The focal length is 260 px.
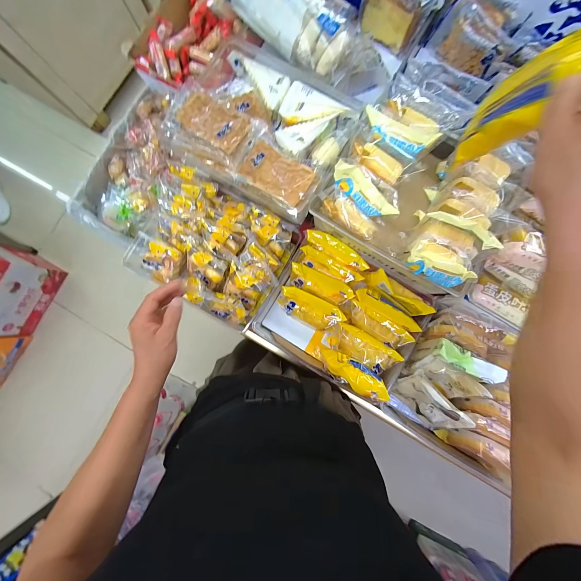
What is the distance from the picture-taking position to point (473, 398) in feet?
1.60

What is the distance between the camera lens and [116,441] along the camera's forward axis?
302 mm

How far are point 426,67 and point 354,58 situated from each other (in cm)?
13.0

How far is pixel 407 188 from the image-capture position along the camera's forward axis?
0.49 m

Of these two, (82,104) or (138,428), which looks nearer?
(138,428)

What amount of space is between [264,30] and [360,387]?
0.69 m

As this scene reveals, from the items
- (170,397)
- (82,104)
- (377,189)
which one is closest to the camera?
(377,189)

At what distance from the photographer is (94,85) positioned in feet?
4.38

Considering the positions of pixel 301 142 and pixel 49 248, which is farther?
pixel 49 248

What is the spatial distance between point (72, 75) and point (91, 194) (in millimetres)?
1150

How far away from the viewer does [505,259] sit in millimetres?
426

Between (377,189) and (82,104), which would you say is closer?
(377,189)

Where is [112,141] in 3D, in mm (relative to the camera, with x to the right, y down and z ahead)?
(-437, -367, 629)

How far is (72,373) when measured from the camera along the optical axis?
1688 mm

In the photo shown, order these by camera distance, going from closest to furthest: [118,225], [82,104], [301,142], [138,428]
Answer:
1. [138,428]
2. [301,142]
3. [118,225]
4. [82,104]

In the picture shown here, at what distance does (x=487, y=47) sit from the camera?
0.46 metres

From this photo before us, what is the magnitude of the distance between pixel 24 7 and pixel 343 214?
1.61m

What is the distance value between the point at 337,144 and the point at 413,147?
0.430ft

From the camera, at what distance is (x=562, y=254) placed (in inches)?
8.41

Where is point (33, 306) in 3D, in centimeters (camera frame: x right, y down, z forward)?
(-129.5, 7.8, 129.2)

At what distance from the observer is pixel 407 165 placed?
424 mm

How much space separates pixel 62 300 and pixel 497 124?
6.280 ft

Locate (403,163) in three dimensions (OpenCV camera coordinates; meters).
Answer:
(0.187, -0.211, 0.425)
